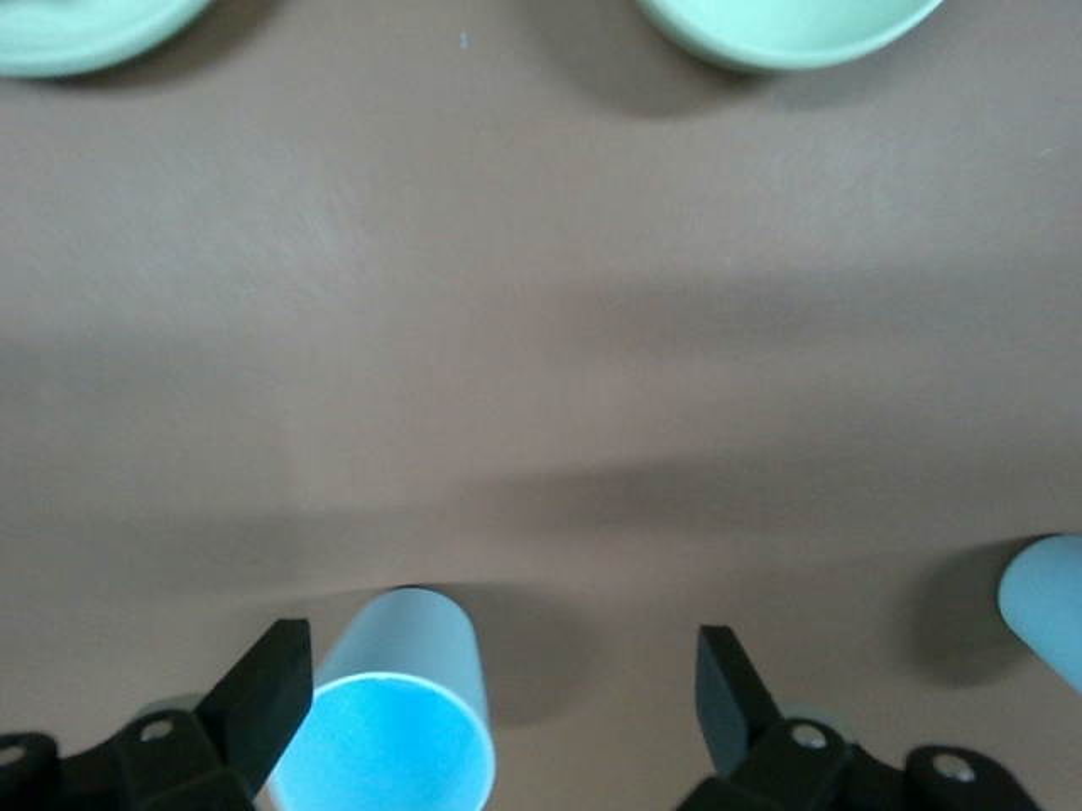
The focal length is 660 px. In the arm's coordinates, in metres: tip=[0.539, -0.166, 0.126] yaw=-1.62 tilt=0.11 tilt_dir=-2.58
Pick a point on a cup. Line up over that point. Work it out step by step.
Cup: pixel (393, 735)
Going straight down, the gripper lands at: (504, 498)
Gap right in the picture ≈ -0.050 m
Gap up in the picture ≈ -0.095 m
Picture right, in the arm's axes = (cos(yaw), sin(yaw)) = (cos(-1.62), sin(-1.62)) = (-0.049, -0.999)
Picture up, in the arm's axes = (-sin(yaw), cos(yaw)) = (0.999, -0.049)
Move = gap right × picture right + gap up × picture up = -0.050 × (-0.049, -0.999) + (-0.095) × (0.999, -0.049) = (-0.092, 0.055) m
Target = tip + move = (0.539, -0.166) + (-0.092, 0.055) = (0.447, -0.111) m
Distance to move = √((-0.092)² + 0.055²) = 0.107 m
Already lined up (within 0.02 m)? 0.107 ≥ 0.02, so no
